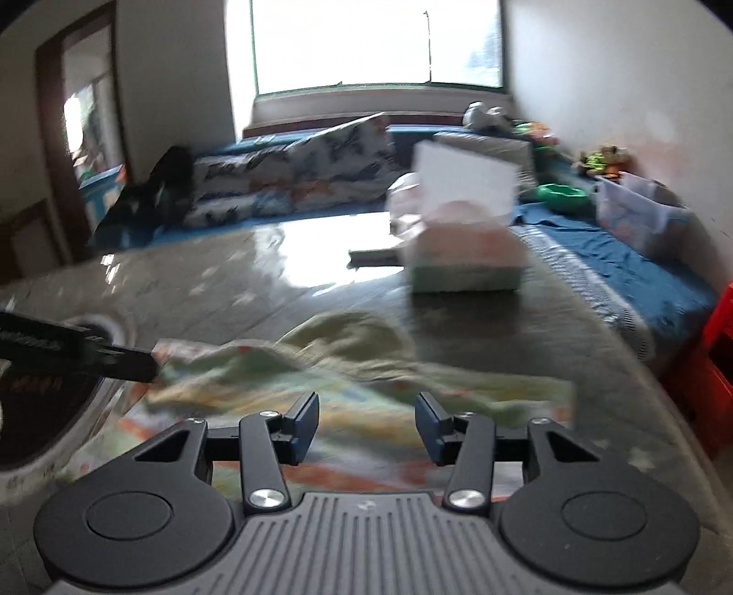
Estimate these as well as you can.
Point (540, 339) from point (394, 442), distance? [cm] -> 17.1 cm
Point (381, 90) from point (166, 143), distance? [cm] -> 157.9 cm
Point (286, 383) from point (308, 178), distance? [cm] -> 169.8 cm
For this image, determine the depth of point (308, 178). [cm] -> 169.2 cm
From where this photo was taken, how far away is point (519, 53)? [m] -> 1.881 m
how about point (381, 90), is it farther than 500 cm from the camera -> no
